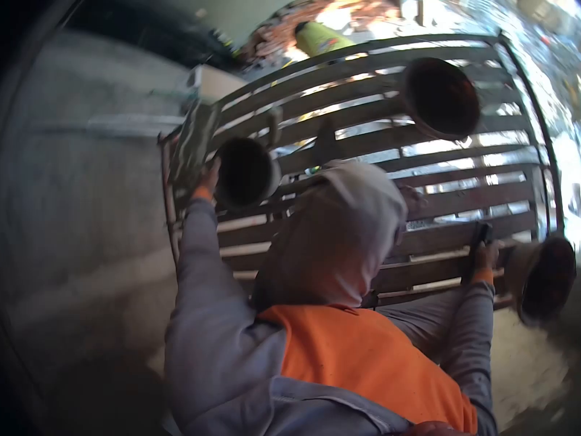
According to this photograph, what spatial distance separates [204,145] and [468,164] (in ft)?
3.28

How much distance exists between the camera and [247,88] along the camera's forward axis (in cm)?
81.4

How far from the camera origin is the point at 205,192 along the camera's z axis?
1.735 feet

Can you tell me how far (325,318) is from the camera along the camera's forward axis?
0.23 m

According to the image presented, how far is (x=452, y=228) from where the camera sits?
539 mm

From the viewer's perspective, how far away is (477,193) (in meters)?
0.50

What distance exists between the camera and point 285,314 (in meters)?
0.23

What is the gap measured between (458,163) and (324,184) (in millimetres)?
563

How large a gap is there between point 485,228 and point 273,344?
0.66m

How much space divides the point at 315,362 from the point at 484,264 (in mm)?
492

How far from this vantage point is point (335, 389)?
0.458 feet

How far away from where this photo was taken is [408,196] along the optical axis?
1.962 feet

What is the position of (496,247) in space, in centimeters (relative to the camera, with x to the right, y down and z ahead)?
(56.0, 8.0, 41.2)

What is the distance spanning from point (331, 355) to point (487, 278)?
0.45 m

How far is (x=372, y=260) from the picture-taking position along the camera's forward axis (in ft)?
0.76

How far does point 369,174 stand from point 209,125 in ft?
2.82

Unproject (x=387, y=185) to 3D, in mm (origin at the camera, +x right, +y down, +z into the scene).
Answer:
(107, -37, 231)

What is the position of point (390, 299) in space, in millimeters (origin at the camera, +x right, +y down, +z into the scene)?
(314, 262, 629)
